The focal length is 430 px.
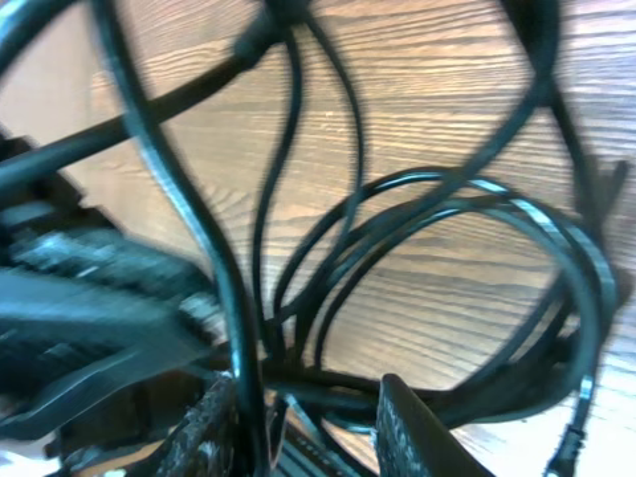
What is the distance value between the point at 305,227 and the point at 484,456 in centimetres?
21.7

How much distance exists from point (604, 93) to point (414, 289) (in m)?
0.158

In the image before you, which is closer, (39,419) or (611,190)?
(39,419)

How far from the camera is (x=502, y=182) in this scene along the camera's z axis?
0.247 metres

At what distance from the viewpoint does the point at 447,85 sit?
272 mm

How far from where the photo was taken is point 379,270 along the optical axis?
12.54 inches

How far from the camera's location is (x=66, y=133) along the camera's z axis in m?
0.854

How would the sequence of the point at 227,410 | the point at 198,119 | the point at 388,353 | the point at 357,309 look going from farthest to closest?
1. the point at 198,119
2. the point at 357,309
3. the point at 388,353
4. the point at 227,410

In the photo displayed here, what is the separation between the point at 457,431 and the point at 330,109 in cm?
25.4

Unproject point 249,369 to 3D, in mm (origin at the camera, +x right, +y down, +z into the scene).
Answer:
(-13, 25, 84)

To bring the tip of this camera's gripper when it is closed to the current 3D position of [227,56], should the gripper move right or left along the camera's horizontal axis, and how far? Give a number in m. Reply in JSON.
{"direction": "left", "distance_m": 0.099}

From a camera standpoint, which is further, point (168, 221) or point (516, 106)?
point (168, 221)

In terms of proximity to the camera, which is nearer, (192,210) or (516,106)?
(192,210)

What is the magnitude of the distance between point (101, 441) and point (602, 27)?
0.474 metres

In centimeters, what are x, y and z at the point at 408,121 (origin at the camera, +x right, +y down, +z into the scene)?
(6.2, -8.1, 29.4)

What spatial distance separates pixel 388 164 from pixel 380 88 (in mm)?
57

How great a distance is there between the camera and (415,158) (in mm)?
291

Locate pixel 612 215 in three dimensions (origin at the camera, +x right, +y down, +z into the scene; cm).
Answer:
(14.5, -1.1, 20.8)

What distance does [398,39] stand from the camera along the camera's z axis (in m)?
0.298

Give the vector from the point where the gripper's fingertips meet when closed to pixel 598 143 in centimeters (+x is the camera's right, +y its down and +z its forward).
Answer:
(13.9, -8.2, 11.6)

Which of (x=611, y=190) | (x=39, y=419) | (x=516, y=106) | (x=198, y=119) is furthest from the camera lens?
(x=198, y=119)

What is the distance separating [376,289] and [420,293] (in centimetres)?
3.8

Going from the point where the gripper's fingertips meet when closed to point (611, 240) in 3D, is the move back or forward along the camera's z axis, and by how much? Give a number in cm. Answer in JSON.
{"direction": "forward", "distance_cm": 11.3}

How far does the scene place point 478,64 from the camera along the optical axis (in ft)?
0.837

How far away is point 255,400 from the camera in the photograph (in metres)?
0.083

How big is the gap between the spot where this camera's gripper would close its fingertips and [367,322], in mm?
239

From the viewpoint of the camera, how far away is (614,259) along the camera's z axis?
207 millimetres
